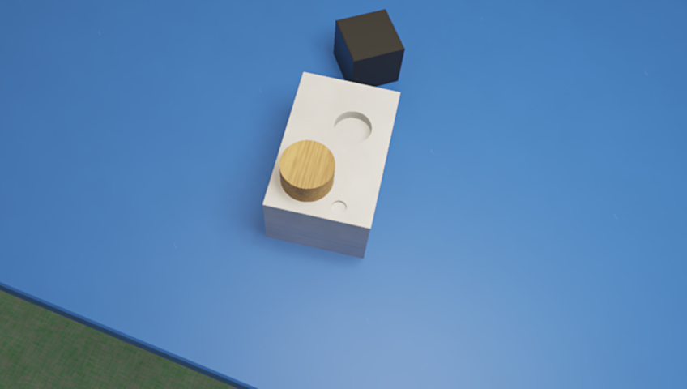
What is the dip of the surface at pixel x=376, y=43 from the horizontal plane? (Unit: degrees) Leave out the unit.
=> 0
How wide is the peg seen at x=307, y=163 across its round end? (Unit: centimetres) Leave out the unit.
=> 4.3
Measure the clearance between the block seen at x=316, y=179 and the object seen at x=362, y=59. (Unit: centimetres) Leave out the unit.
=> 3.4
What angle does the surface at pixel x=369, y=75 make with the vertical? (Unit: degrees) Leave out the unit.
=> 0
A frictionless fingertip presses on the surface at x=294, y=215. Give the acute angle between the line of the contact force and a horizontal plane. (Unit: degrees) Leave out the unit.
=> 1
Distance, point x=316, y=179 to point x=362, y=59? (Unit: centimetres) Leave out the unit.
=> 15.7
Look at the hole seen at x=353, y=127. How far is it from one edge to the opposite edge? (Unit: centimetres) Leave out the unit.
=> 3.2
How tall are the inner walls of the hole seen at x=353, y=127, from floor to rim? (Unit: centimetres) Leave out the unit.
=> 1.0
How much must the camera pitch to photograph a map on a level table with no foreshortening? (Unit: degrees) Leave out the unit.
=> 27
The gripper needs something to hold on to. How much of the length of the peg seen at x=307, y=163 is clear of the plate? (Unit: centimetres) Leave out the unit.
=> 2.3
